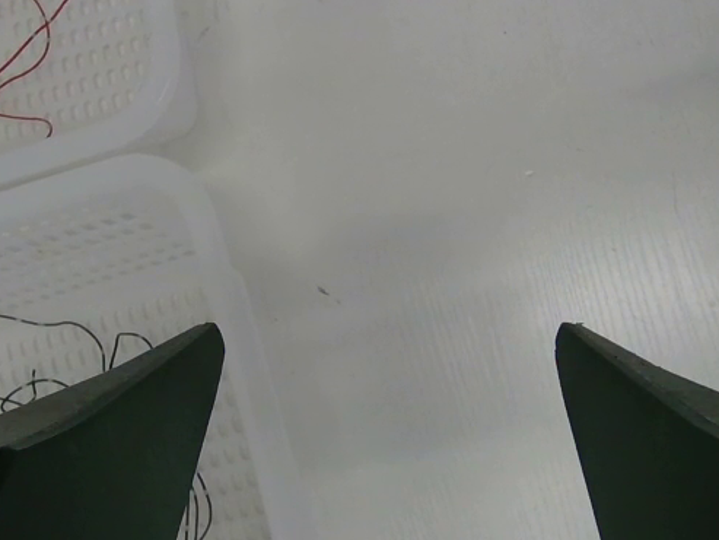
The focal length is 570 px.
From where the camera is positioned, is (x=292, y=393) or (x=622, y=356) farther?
(x=292, y=393)

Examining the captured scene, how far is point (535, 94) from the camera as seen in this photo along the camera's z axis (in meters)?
0.321

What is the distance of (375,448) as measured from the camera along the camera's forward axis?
1.072ft

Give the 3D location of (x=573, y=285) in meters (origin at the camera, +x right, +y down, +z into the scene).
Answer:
(0.119, 0.009, 0.311)

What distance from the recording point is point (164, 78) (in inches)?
9.78

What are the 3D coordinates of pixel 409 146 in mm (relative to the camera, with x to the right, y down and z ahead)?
(29, -72, 333)

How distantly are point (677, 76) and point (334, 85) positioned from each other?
195mm

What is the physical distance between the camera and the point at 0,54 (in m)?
0.380

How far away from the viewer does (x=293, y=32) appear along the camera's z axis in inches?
13.81

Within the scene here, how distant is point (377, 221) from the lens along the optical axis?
13.16 inches

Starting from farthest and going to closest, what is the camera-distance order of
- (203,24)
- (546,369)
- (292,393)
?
(203,24) > (292,393) > (546,369)

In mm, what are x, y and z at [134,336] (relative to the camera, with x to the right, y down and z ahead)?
(-134, 40, 349)

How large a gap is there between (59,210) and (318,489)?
201mm

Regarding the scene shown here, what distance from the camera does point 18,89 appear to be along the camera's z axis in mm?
376

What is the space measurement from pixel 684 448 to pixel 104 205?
24.9cm

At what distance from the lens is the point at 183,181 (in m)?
0.246

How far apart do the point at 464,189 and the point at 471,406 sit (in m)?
0.123

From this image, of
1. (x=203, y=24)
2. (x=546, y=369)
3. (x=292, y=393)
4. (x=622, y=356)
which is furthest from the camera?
(x=203, y=24)

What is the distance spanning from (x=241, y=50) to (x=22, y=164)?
0.501ft

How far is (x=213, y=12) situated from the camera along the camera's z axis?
361mm

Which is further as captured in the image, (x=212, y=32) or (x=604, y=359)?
(x=212, y=32)

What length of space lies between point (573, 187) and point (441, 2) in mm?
135

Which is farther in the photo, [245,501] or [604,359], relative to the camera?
[245,501]
